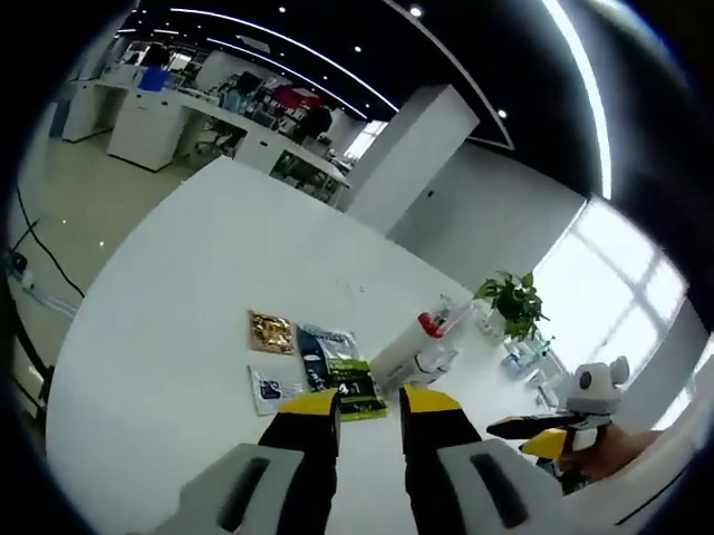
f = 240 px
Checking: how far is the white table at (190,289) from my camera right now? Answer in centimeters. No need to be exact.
The white table at (190,289) sits about 25cm away.

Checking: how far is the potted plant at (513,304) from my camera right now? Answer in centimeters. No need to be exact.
The potted plant at (513,304) sits about 94cm away.

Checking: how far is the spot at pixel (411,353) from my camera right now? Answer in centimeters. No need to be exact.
The spot at pixel (411,353) sits about 31cm away.

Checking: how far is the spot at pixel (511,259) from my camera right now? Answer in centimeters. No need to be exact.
The spot at pixel (511,259) sits about 229cm away.

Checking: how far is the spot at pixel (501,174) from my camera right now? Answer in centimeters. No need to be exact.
The spot at pixel (501,174) sits about 257cm away.

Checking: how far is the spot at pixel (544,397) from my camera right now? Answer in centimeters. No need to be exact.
The spot at pixel (544,397) sits about 92cm away.

